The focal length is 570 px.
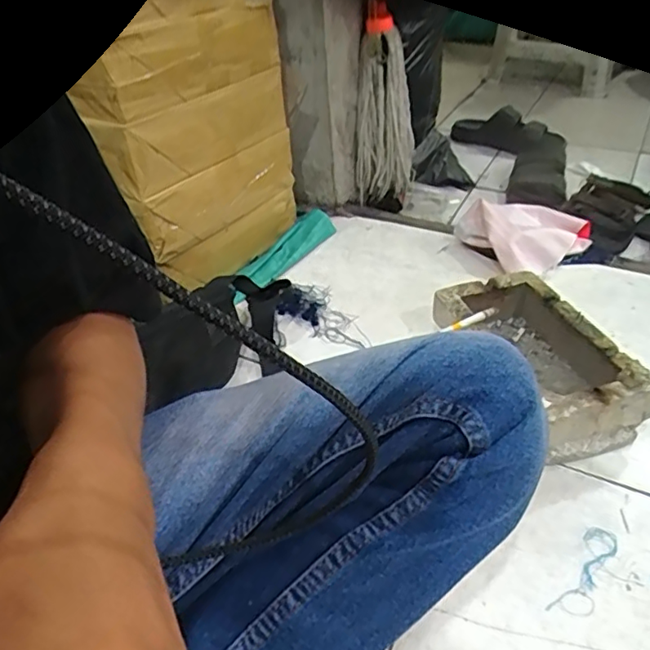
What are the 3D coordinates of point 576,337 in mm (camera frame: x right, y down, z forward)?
(266, 13, 606)

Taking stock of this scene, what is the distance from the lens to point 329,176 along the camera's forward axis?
0.948 m

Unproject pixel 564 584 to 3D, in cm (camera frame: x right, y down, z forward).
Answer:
(19.5, 21.1, 46.4)

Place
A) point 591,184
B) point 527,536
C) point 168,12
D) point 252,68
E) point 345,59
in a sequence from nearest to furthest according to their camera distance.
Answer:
point 527,536, point 168,12, point 252,68, point 345,59, point 591,184

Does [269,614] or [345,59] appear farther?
[345,59]

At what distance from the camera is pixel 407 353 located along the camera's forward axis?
349mm

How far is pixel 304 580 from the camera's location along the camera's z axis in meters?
0.303

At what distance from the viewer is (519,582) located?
1.530ft

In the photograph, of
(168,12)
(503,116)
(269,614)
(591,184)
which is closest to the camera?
(269,614)

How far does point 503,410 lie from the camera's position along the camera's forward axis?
31.4 centimetres

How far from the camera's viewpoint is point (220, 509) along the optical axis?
31.6 cm

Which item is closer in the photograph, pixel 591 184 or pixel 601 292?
pixel 601 292

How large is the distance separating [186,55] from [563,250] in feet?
1.847

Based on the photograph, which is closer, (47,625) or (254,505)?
(47,625)

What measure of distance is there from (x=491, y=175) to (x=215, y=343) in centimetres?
78.1

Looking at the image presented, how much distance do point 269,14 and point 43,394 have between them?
618mm

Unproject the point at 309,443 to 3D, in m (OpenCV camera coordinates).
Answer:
(-0.009, 0.069, 0.329)

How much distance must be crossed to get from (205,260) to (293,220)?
156 mm

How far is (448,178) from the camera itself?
46.11 inches

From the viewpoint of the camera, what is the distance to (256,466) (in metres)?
0.325

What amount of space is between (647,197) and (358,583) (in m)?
1.204

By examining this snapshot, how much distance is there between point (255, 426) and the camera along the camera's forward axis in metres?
0.352

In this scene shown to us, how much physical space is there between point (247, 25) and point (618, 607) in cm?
73.2
